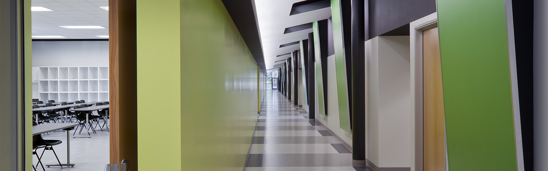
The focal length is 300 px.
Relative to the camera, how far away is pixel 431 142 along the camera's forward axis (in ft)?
11.1

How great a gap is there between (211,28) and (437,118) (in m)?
2.55

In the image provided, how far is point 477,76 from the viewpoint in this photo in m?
2.09

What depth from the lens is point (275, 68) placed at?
38500mm

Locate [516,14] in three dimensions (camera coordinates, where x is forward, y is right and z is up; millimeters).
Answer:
(1655, 1332, 392)

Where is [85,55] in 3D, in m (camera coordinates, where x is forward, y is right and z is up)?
(12.84, -8.03, 1.28)

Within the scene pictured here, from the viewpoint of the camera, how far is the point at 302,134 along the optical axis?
320 inches

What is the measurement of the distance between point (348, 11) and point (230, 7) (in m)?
3.95

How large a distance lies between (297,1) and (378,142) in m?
3.12

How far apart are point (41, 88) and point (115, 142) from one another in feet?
45.9

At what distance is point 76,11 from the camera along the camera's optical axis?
789cm

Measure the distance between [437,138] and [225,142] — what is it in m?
2.30

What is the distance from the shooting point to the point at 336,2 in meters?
6.08

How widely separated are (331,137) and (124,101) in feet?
21.7

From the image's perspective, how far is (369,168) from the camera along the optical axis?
16.5 feet

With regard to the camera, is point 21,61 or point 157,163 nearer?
point 21,61

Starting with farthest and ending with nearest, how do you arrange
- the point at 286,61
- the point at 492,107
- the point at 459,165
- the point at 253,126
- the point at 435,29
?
the point at 286,61 → the point at 253,126 → the point at 435,29 → the point at 459,165 → the point at 492,107

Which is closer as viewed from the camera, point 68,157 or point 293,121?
point 68,157

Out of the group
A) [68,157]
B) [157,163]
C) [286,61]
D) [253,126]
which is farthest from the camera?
[286,61]

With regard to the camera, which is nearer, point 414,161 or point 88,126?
point 414,161

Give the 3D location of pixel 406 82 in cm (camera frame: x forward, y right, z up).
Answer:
(475, 208, 5)

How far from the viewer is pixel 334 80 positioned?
7.86 metres

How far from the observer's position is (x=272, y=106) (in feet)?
56.9
